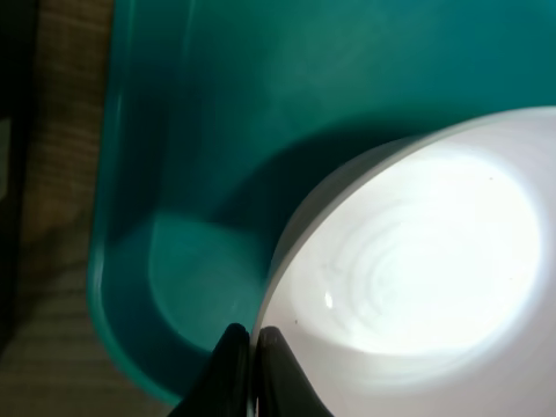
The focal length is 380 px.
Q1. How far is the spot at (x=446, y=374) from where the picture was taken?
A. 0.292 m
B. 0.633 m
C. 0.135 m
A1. C.

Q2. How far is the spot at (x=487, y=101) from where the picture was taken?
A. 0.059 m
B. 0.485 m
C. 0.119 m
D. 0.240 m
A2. C.

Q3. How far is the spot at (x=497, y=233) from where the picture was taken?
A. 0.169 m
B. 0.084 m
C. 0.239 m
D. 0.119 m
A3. D.

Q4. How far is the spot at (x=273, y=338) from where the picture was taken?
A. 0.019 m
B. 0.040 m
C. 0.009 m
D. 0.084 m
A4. D.

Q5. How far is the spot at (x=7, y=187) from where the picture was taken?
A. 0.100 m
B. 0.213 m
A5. A.

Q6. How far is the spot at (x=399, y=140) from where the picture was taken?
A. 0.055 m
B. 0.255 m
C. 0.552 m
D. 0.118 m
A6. D.

